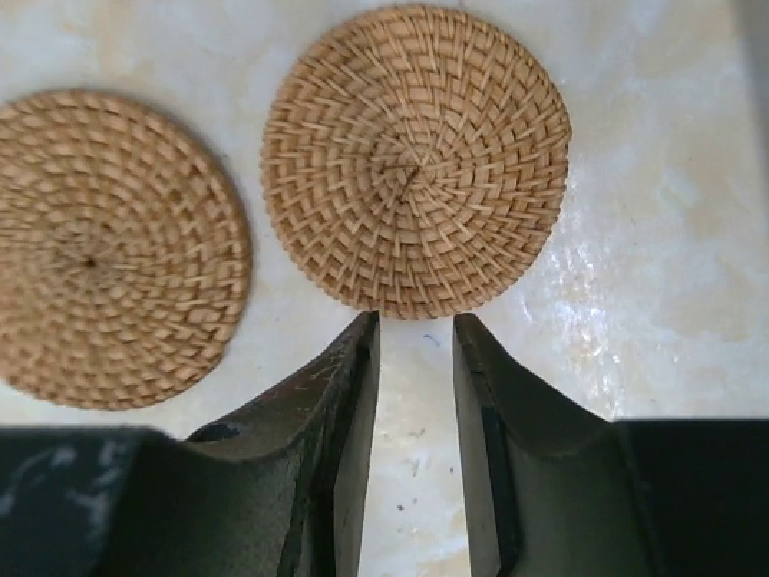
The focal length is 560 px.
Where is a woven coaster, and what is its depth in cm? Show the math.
Position in the image: (109, 234)
Edges: (110, 95), (110, 408)
Apparent span = 408 - 95 = 313 px
Physical span ≈ 10.5 cm
Distance from the camera = focal length * physical span / apparent span = 560 * 10.5 / 313 = 18.8 cm
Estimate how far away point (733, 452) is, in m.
0.033
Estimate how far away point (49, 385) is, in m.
0.190
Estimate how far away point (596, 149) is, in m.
0.183
